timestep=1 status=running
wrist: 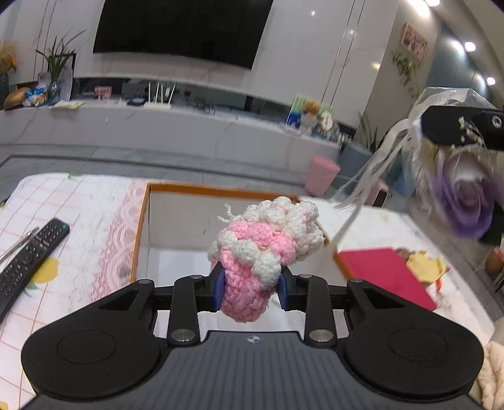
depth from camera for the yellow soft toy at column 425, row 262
0.4m
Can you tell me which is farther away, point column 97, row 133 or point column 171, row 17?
point column 97, row 133
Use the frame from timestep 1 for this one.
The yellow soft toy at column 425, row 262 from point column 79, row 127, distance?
1.9m
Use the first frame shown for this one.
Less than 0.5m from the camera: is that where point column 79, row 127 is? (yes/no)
no
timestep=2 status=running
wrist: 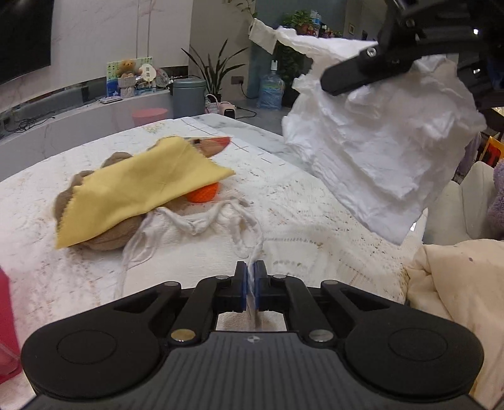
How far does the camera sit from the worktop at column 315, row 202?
0.3m
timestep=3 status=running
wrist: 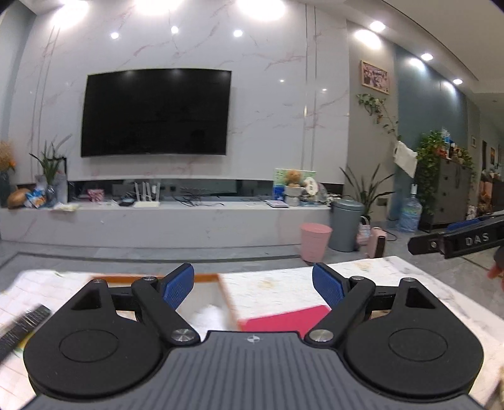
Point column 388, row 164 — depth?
2.3m
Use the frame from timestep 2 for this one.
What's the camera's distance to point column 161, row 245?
0.2m
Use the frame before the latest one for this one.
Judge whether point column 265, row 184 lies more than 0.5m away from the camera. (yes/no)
no
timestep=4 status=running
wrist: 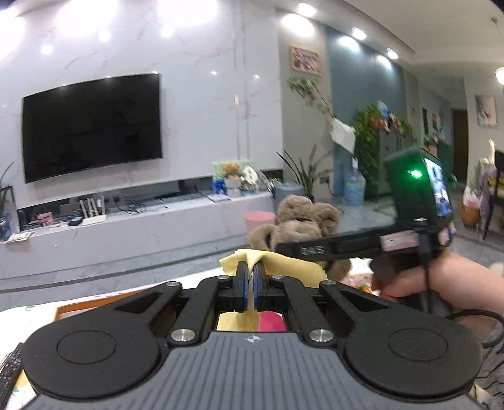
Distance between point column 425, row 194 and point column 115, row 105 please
1.9m
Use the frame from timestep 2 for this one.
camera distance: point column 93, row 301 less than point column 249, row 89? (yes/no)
yes
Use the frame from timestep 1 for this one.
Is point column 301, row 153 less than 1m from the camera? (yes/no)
no
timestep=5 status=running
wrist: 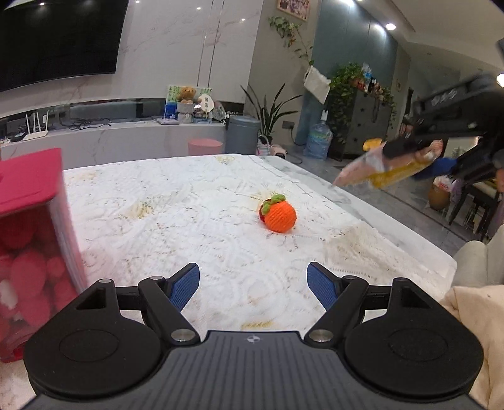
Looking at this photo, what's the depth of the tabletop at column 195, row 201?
0.3m
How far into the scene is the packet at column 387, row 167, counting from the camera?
0.2m
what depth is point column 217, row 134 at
1.7m
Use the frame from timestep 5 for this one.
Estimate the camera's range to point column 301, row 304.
0.2m
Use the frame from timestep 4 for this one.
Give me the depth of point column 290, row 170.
2.3m
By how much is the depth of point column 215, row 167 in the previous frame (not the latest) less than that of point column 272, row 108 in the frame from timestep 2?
0.4m
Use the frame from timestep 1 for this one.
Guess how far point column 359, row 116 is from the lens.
1.9m
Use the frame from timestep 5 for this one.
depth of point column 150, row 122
1.5m
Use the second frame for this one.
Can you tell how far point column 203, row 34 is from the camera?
1.6m
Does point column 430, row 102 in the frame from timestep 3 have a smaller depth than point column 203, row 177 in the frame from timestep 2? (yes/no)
no
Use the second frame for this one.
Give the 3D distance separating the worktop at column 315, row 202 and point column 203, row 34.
2.1m
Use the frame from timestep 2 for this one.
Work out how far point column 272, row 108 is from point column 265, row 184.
2.4m
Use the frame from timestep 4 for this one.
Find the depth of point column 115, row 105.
1.4m
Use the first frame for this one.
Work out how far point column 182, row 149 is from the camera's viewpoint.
1.6m
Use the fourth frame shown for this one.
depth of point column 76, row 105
1.2m
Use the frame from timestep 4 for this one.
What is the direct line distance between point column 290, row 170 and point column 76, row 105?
2.0m
